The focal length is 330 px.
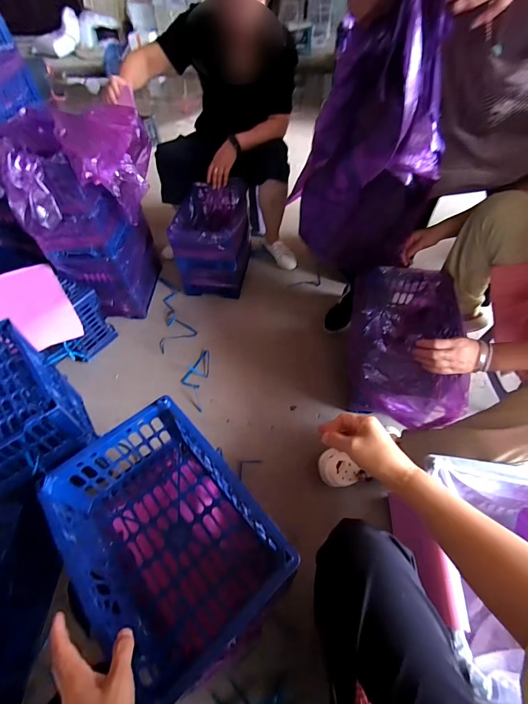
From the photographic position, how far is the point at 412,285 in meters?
1.033

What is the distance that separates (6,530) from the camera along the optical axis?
2.226ft

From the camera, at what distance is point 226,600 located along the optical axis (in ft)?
1.706

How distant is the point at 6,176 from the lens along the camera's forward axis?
2.767 ft

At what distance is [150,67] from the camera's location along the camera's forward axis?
1.080 m

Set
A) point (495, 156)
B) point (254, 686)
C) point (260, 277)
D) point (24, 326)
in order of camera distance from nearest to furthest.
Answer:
point (254, 686) → point (495, 156) → point (24, 326) → point (260, 277)

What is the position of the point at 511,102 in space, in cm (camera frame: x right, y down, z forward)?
(50.7, -51.2, 68.4)

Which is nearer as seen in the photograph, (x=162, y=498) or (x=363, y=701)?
(x=363, y=701)

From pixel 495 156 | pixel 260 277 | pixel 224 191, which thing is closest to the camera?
pixel 495 156

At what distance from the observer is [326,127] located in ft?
2.448

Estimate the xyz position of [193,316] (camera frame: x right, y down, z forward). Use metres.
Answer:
(-0.277, -0.139, 1.312)

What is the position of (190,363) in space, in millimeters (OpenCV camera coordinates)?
(-260, 43, 1189)

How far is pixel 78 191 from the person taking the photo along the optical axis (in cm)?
91.8

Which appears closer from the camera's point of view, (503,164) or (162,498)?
(162,498)

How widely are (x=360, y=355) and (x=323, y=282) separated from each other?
1.839 ft

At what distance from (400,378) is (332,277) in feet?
2.407

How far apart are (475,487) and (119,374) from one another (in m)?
1.093

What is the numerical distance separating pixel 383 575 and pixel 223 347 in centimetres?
89.8

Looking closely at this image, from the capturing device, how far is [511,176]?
84.6 centimetres

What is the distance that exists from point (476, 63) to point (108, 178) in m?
0.865

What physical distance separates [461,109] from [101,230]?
99.7cm

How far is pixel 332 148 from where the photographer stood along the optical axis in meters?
0.755
